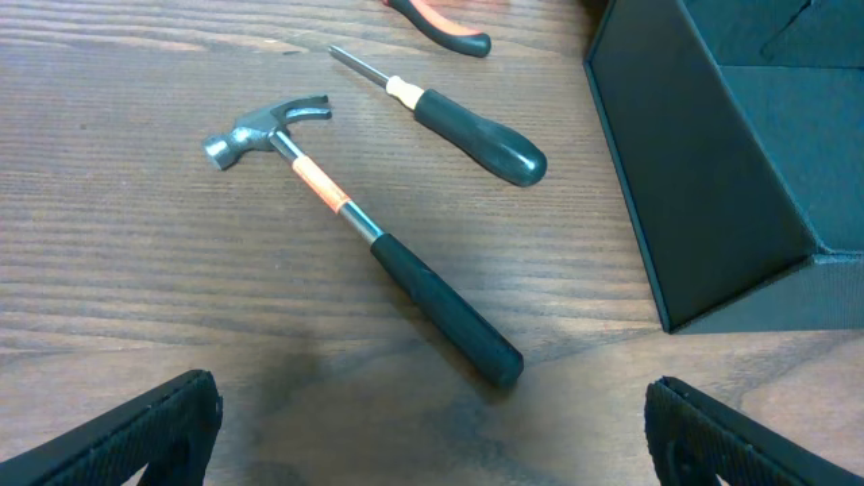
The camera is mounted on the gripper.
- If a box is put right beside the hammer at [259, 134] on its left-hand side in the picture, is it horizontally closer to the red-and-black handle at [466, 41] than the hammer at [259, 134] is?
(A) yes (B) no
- B
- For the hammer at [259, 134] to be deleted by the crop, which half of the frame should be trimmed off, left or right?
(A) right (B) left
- B
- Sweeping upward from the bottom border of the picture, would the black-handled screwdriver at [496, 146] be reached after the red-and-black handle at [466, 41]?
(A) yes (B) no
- B
